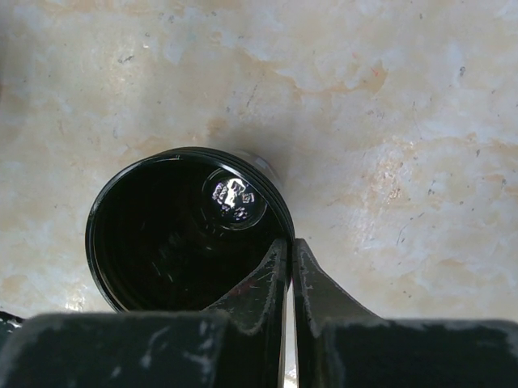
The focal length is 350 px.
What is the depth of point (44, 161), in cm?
25.4
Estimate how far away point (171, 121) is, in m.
0.24
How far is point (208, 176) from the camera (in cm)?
22.0
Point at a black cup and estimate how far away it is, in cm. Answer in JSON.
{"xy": [189, 217], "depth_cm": 21.4}
